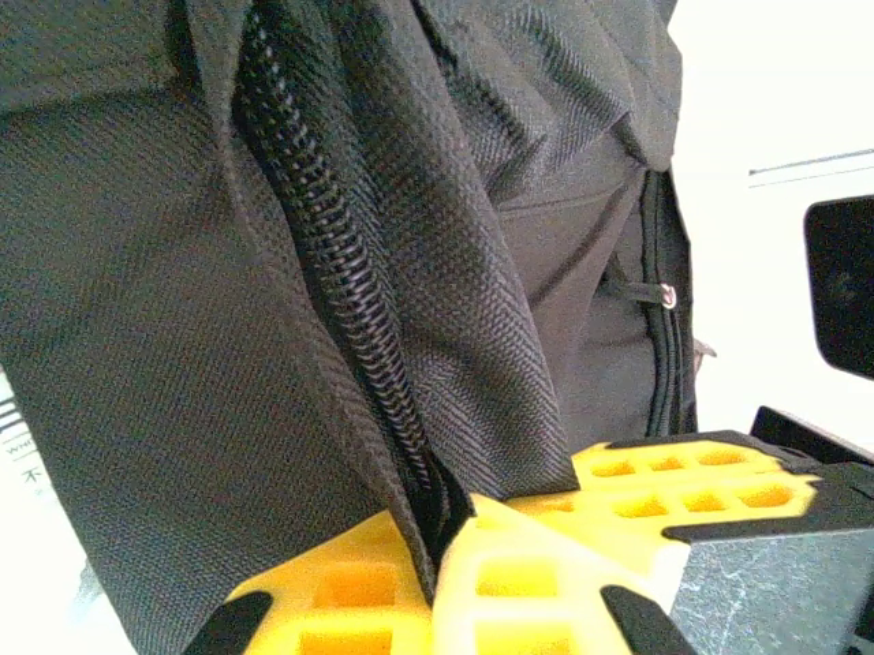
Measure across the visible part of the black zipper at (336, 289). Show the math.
Real size ≈ 1.2 cm
Edges: (312, 299), (376, 274)
Apparent size = sqrt((376 - 312)^2 + (299 - 274)^2) = 69 px
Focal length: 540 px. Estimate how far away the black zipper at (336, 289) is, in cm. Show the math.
Depth = focal length * real size / apparent size = 540 * 1.2 / 69 = 9.4 cm
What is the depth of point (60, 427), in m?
0.106
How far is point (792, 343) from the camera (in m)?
0.664
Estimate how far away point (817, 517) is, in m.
0.094
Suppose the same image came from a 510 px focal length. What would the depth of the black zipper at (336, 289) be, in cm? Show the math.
Depth = focal length * real size / apparent size = 510 * 1.2 / 69 = 8.9 cm
